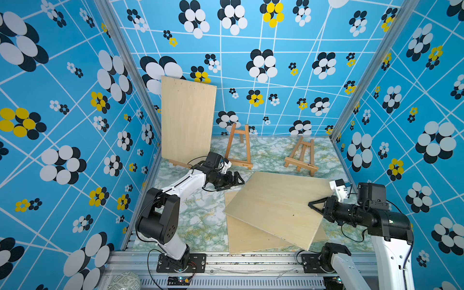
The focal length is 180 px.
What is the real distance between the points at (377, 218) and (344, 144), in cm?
82.6
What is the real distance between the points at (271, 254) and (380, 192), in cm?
50.9
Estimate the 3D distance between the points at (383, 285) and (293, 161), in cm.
68.9
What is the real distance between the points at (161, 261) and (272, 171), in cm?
70.1
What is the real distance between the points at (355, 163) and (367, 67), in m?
0.518
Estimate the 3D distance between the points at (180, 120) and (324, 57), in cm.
78.9
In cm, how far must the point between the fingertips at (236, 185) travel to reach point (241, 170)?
18.4
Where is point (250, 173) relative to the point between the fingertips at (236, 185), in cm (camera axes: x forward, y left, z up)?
16.3, -8.2, 4.1
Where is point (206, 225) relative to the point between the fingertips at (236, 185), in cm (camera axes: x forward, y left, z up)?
-2.5, 14.6, -19.0
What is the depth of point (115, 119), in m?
0.803
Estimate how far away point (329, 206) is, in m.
0.584
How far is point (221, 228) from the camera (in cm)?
84.8
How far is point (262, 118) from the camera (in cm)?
117.1
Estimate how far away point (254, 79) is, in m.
0.966
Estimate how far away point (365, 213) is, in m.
0.468
